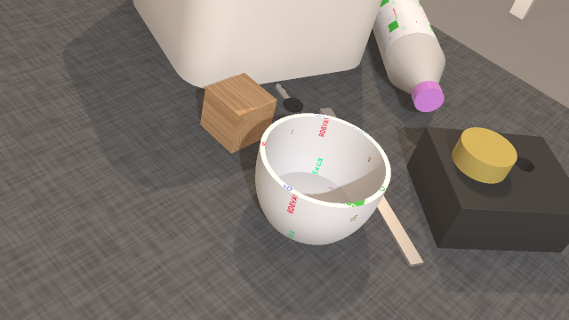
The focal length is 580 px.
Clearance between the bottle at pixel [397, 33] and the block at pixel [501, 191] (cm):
6.4
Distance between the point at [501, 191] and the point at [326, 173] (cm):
14.6
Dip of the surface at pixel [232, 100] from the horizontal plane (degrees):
1
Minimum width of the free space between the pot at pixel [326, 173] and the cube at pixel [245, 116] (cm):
3.2
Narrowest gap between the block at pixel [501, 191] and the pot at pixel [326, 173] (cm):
5.4
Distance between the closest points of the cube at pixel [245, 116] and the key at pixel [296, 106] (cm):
4.4
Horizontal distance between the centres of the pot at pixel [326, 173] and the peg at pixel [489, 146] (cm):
14.2
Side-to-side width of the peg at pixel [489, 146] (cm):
4.8
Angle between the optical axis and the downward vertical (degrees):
48
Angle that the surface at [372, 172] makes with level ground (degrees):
85
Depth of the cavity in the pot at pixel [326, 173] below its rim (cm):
5.5
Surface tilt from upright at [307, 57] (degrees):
0
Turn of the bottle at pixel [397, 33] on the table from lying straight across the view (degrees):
86
